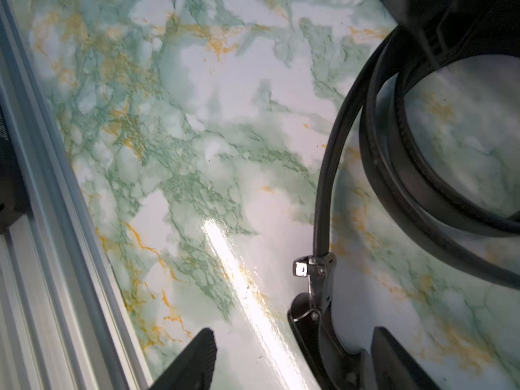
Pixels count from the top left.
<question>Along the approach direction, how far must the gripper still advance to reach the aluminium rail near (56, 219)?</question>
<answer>About 4.4 inches</answer>
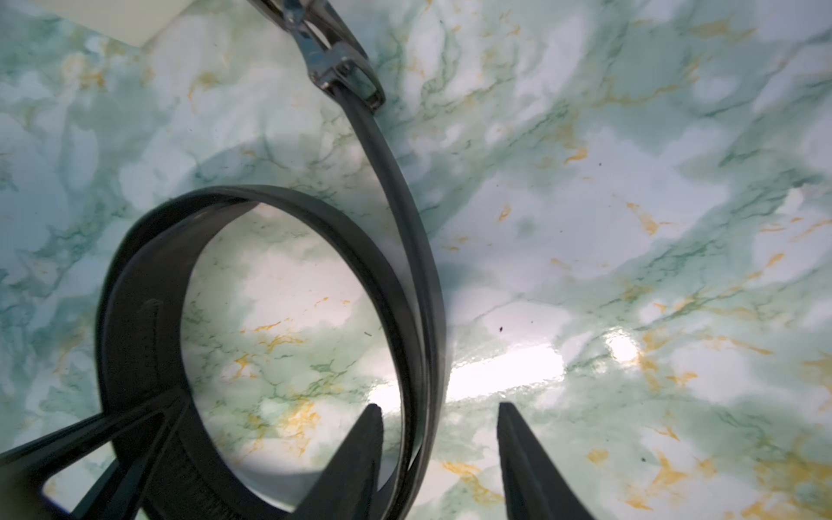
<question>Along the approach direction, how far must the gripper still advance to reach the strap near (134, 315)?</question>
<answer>About 2.7 inches</answer>
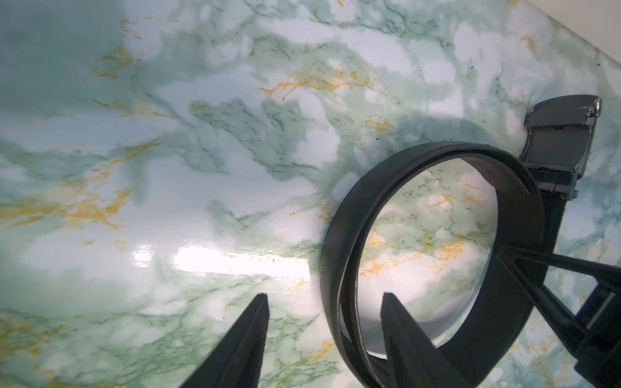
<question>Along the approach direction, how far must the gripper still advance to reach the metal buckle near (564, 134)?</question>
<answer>About 4.7 inches</answer>
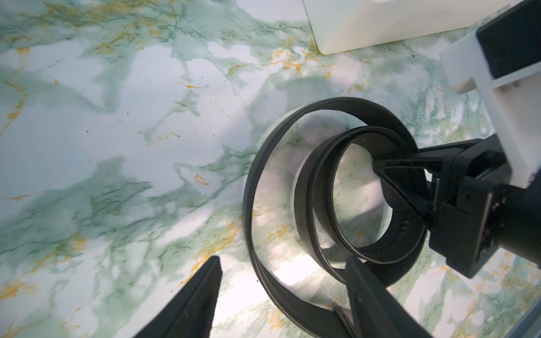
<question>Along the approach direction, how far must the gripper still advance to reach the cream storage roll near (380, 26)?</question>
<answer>About 6.1 inches</answer>
